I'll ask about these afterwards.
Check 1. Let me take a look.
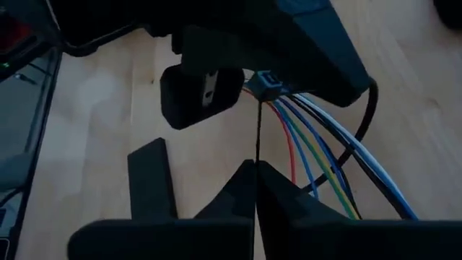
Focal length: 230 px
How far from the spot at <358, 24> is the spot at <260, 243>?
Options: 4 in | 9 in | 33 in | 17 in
9 in
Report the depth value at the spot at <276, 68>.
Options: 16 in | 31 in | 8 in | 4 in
4 in
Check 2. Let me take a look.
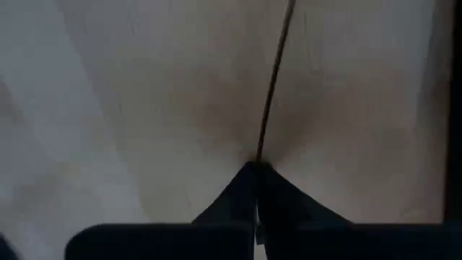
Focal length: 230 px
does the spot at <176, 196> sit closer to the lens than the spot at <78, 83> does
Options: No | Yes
No
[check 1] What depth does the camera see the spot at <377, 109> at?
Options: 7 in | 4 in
7 in
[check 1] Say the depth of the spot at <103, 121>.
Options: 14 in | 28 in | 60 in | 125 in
14 in
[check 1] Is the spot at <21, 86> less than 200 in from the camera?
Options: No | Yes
Yes
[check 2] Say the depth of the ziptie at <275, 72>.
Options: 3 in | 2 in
3 in
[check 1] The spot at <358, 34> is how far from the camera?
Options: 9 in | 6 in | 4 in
9 in
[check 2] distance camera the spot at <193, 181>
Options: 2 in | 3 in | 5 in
5 in
